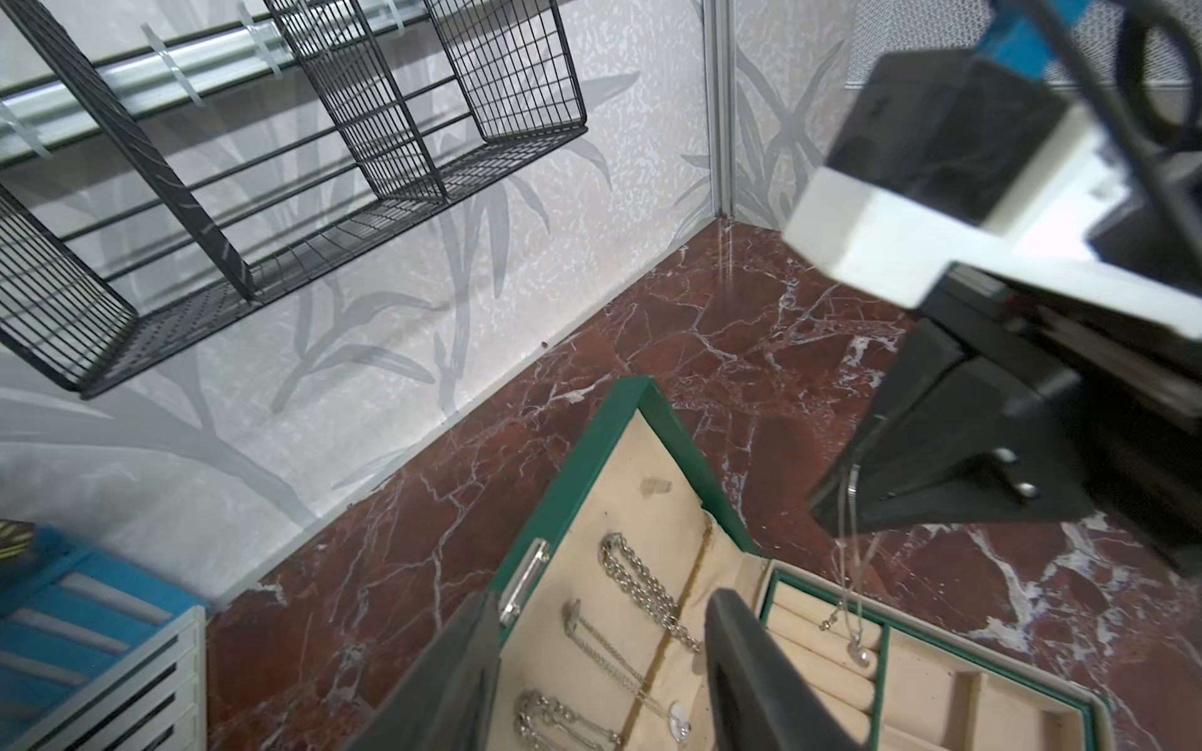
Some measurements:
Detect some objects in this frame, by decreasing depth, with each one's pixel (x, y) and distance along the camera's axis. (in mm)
white plastic basket: [153, 698], 383 mm
green jewelry box: [635, 472], 247 mm

